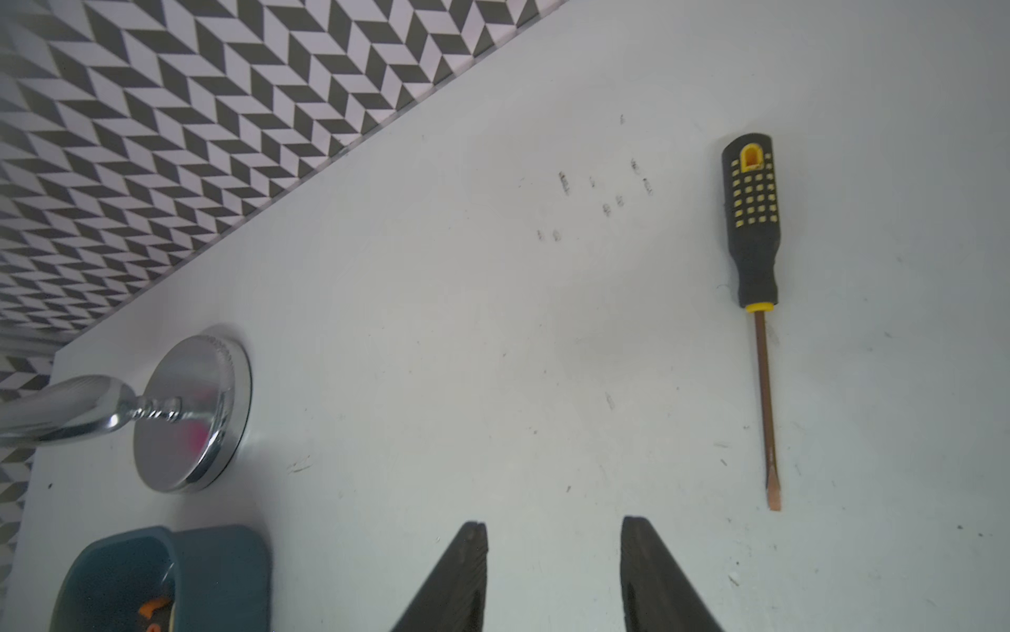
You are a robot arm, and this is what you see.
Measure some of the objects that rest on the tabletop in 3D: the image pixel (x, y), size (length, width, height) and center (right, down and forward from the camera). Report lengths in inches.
black yellow screwdriver: [751, 206], [7.3, 0.9, 1.2], [5.3, 0.0, 7.1] in

